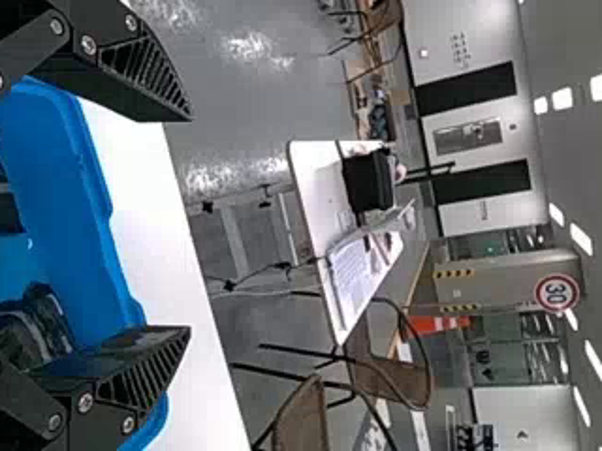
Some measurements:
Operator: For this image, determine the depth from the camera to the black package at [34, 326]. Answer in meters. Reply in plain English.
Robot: Maybe 0.32 metres.
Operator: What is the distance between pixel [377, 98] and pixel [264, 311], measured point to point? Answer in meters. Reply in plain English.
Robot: Looks like 3.85 metres.
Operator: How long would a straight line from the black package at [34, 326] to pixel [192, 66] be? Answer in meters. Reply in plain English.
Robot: ~1.89 metres
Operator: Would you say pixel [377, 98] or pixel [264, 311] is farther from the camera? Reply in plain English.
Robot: Pixel [377, 98].
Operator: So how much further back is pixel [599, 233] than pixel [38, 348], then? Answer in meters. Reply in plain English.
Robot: Looks like 5.13 metres.
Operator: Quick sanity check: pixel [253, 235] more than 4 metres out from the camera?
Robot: No.
